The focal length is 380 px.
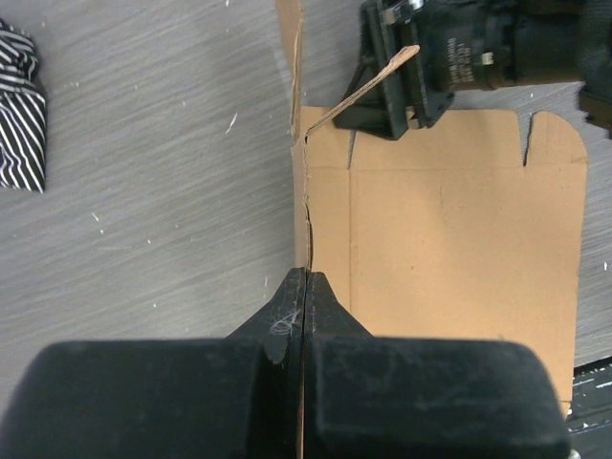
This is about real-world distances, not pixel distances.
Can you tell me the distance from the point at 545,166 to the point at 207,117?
35.7cm

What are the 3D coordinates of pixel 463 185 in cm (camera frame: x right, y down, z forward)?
(16.2, -4.7, 38.7)

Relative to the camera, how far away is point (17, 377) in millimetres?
444

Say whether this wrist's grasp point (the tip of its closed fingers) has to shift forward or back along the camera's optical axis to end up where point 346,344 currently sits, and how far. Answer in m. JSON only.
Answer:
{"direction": "back", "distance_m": 0.114}

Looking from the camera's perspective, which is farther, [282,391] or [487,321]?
[487,321]

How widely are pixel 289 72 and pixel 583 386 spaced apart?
0.463 meters

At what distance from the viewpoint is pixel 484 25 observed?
22.9 cm

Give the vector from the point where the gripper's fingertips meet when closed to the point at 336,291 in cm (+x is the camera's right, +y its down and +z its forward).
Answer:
(3.4, 4.7, 24.9)

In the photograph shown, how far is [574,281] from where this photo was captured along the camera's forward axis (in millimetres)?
392

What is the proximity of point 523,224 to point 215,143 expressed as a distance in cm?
33.5

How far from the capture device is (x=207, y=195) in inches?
16.09

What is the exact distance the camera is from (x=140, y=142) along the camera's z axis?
407mm

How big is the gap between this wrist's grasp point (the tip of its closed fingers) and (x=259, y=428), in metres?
0.103

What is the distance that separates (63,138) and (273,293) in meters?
0.288

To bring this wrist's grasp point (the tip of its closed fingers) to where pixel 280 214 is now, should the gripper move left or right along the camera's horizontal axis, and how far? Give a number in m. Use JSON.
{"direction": "left", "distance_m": 0.025}

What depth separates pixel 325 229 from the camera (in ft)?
1.291

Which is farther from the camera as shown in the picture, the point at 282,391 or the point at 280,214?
the point at 280,214

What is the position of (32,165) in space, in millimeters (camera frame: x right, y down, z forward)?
(-294, -70, 400)

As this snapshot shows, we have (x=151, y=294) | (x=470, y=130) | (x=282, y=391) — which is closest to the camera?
(x=282, y=391)

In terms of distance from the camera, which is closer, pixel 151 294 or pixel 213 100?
pixel 213 100

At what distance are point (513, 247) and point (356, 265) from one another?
166 millimetres

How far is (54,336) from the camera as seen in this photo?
17.17 inches

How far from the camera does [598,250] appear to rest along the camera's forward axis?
0.389m

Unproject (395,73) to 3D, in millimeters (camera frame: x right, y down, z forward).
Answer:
(65, -115, 273)

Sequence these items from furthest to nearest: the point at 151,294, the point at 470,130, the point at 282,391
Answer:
the point at 151,294, the point at 470,130, the point at 282,391

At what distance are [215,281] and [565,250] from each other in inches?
14.78

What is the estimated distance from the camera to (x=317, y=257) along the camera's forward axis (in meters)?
0.394
